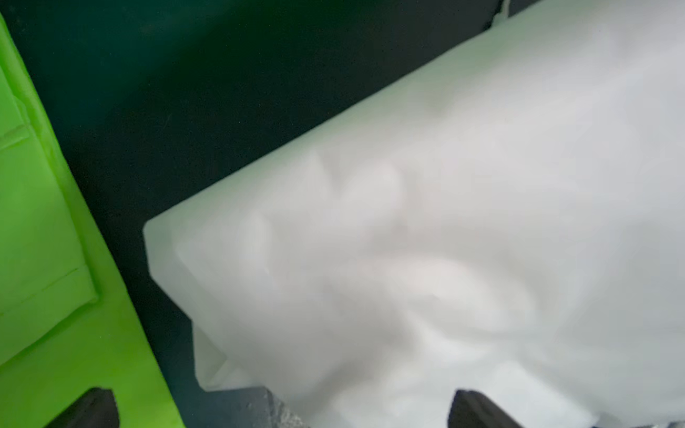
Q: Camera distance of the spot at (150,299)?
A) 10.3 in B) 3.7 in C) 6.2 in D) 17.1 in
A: C) 6.2 in
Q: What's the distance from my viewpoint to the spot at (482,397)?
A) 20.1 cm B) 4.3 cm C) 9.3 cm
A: C) 9.3 cm
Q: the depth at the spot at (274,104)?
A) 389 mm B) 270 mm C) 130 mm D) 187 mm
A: D) 187 mm
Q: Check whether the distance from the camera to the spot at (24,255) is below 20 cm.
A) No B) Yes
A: B) Yes
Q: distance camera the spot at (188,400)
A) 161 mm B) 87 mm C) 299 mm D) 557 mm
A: A) 161 mm
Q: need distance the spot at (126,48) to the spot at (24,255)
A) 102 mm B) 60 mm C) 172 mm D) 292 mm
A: A) 102 mm
